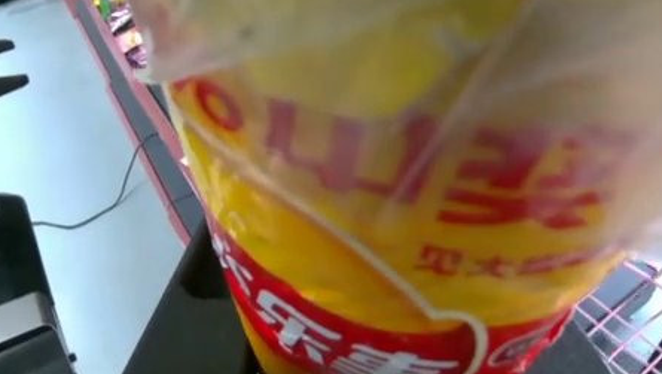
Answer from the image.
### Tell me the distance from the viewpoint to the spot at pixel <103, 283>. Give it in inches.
52 inches.

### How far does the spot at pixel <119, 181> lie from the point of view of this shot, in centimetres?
159 centimetres.

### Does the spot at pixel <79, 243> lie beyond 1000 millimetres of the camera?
Yes.

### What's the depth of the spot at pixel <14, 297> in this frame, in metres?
0.51 metres.

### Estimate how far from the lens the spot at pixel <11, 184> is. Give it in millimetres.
1673 millimetres.

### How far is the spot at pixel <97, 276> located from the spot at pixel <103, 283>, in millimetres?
36 millimetres.

